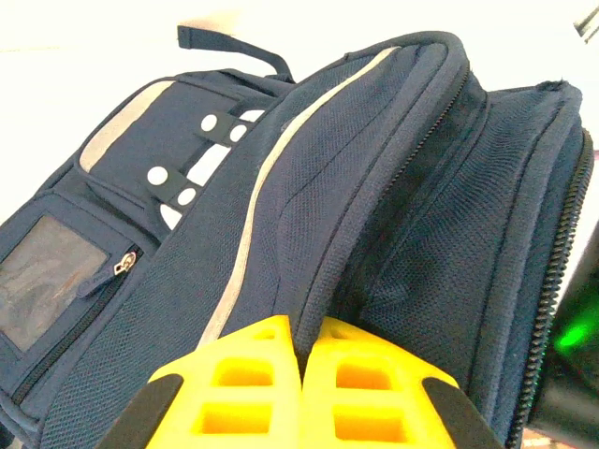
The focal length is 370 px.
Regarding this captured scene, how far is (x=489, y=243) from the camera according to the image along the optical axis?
90mm

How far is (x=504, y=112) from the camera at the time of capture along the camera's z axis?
109 mm

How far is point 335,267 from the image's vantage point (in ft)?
0.256

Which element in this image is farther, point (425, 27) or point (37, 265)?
point (425, 27)

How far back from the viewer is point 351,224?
79 millimetres

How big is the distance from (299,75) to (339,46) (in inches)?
2.98

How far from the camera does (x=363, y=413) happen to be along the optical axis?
0.059 metres

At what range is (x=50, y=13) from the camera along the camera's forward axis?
0.398 meters

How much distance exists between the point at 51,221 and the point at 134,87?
0.751 ft

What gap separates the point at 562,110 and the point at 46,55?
0.531 m

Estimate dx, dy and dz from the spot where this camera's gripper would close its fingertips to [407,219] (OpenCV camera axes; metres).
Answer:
(0.029, -0.031, 0.004)

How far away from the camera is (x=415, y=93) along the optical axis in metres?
0.092

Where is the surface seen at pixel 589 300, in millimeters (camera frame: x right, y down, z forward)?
(97, 26, 120)

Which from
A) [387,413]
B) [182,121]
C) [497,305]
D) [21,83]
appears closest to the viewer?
[387,413]

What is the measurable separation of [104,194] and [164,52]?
26.5cm

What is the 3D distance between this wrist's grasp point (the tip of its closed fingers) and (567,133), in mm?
88

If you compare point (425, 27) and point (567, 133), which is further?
point (425, 27)

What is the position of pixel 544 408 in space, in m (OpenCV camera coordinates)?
(0.104, 0.079, 0.154)

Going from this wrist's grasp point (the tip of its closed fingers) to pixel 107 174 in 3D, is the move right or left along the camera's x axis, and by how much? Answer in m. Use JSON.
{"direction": "left", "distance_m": 0.147}

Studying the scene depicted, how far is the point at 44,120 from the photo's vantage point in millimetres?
404

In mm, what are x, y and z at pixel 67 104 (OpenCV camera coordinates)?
(-263, -135, 414)

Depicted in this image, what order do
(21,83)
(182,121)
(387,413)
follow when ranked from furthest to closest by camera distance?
(21,83) → (182,121) → (387,413)

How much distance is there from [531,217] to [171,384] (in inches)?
3.41

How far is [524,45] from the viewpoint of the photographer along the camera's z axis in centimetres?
51.2

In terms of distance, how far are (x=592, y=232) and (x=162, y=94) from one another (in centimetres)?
31.7

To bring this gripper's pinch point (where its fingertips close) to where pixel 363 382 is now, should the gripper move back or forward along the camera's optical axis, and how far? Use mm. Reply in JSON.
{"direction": "back", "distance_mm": 22}

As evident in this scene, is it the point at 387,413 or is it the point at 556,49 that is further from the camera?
the point at 556,49
